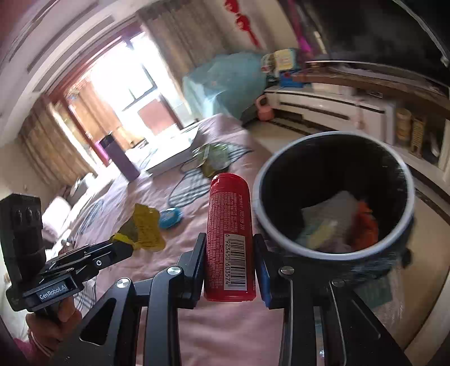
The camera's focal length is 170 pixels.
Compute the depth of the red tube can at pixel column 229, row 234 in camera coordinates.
10.1 cm
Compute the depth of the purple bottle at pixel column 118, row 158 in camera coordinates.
51.2 cm
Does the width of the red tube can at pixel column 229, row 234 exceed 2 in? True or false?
False
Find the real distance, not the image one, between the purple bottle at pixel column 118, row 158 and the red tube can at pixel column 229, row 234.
58.3 cm
